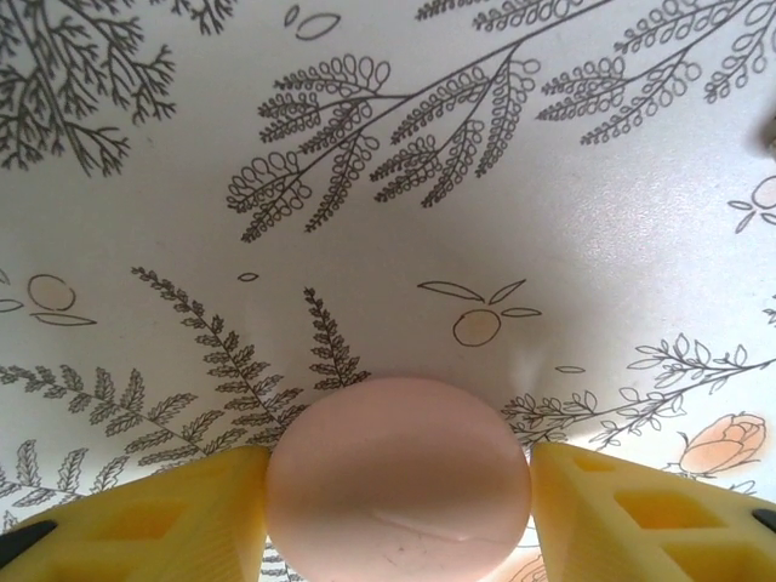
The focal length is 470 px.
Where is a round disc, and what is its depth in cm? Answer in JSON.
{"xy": [399, 479], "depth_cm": 7.0}
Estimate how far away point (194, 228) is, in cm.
7.5
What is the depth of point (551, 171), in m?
0.073
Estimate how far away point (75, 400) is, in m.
0.090
